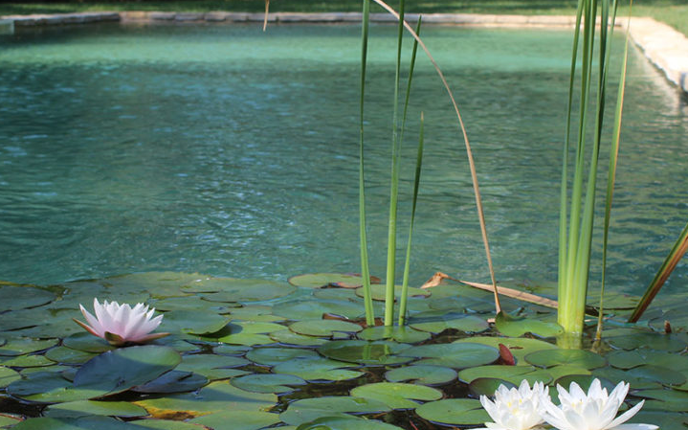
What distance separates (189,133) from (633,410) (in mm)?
4016

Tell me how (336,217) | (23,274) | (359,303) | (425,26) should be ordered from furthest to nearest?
(425,26), (336,217), (23,274), (359,303)

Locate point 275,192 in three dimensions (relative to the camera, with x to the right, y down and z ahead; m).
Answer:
(-0.29, -0.10, 3.69)

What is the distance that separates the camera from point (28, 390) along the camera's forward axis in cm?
159

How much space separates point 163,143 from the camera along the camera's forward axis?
15.3 ft

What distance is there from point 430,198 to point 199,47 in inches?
273

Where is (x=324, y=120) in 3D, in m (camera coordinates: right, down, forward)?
(-0.12, -0.58, 5.39)

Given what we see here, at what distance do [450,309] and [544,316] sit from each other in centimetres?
23

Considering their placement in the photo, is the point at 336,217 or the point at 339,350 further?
the point at 336,217

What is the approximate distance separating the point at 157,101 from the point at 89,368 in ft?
15.3

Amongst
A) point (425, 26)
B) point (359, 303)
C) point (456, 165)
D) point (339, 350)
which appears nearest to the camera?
point (339, 350)

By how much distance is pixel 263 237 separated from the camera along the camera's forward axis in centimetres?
304

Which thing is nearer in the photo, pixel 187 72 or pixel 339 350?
pixel 339 350

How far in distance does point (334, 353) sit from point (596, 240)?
1485mm

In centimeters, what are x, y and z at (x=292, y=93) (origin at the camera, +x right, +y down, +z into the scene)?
(-38, -90, 649)

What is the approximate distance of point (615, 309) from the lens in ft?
7.12

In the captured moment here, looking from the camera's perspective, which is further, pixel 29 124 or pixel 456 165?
pixel 29 124

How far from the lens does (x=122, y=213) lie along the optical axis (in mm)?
3343

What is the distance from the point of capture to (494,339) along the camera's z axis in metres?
1.93

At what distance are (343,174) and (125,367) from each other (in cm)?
249

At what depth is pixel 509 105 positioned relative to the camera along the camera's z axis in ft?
19.6

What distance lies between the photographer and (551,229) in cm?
315

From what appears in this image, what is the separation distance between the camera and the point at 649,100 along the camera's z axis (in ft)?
20.4
